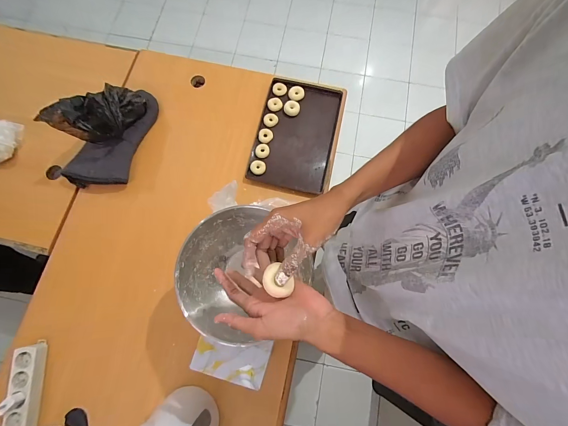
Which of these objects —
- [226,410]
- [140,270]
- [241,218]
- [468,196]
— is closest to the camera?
[468,196]

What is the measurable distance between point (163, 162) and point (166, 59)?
0.34 meters

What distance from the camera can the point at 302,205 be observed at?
13.71 inches

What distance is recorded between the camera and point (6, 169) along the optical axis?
2.604ft

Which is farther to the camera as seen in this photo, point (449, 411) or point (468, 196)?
point (449, 411)

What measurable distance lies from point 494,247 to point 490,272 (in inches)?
0.87

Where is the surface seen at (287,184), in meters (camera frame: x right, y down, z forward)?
(0.010, -0.087, 0.815)

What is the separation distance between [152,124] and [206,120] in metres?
0.17

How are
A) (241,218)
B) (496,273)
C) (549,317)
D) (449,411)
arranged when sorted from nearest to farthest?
1. (549,317)
2. (496,273)
3. (449,411)
4. (241,218)

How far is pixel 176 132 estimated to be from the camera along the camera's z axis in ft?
2.83

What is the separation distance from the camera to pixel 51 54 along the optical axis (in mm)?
917

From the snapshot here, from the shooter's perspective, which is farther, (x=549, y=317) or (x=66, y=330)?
(x=66, y=330)

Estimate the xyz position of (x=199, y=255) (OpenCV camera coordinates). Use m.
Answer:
(-0.182, 0.093, 0.573)

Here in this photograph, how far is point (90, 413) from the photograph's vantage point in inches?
26.04

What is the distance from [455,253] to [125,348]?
88.9 centimetres

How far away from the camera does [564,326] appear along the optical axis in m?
0.17

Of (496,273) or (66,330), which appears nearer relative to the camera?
(496,273)

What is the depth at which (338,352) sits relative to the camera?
30.4 cm

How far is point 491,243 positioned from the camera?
0.744 feet

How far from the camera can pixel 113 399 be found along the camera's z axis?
698mm

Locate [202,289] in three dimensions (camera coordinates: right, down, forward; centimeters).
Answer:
(-17.5, 16.4, 57.0)

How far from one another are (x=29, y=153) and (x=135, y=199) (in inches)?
13.07

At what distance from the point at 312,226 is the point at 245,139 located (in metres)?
0.68
